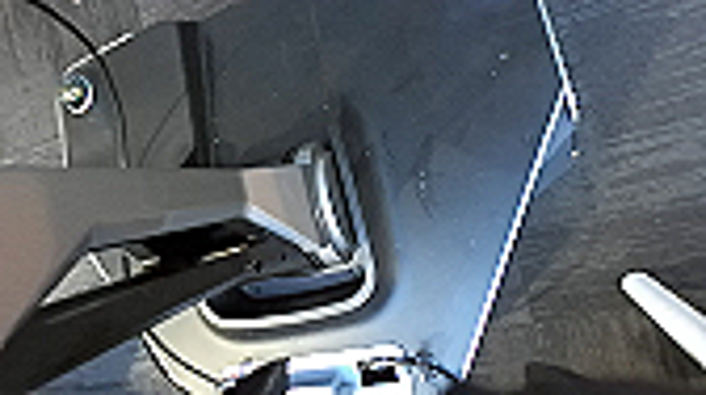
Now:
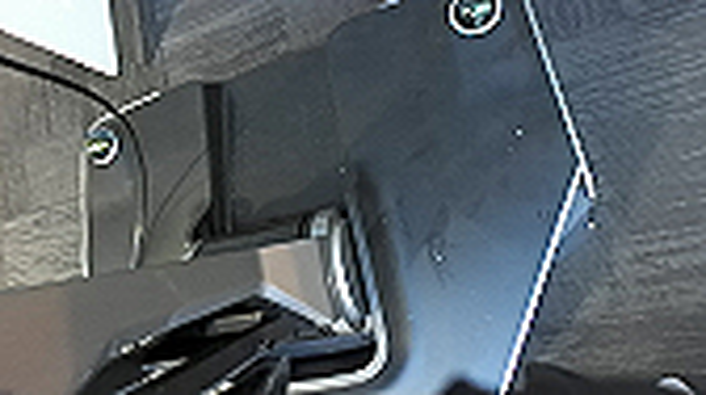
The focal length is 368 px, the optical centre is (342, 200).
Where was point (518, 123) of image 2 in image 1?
[502, 47]
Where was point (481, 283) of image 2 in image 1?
[465, 210]
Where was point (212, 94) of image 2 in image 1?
[188, 33]
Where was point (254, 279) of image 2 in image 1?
[237, 200]
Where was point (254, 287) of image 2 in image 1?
[238, 208]
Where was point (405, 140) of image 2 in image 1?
[388, 71]
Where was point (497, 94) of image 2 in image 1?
[482, 17]
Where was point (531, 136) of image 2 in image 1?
[515, 60]
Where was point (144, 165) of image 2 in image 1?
[123, 113]
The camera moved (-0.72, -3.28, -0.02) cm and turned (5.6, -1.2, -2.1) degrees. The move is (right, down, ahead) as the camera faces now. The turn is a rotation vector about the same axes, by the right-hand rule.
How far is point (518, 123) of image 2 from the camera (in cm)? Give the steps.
Same point in image 1: (502, 47)
Lens distortion: small
Without the rotation = (502, 47) rotated by (-5.6, 1.2, 2.1) degrees = (510, 92)
Disparity in y = 92 - 123 = -31 px
Pixels from centre = 92 - 200 = -108 px
Depth = (focal length * move down - pixels from centre * move ahead) / disparity = (368 * (-3.28) - (-108) * (-0.02)) / (-31) = (-1207.04 - 2.16) / (-31) = -1209.2 / (-31) = 39.0 cm
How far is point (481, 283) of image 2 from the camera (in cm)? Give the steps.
Same point in image 1: (465, 210)
Lens distortion: small
Without the rotation = (465, 210) rotated by (-5.6, 1.2, 2.1) degrees = (474, 251)
Disparity in y = 251 - 283 = -32 px
Pixels from centre = 251 - 200 = 51 px
Depth = (focal length * move down - pixels from centre * move ahead) / disparity = (368 * (-3.28) - 51 * (-0.02)) / (-32) = (-1207.04 - (-1.02)) / (-32) = -1206.02 / (-32) = 37.7 cm
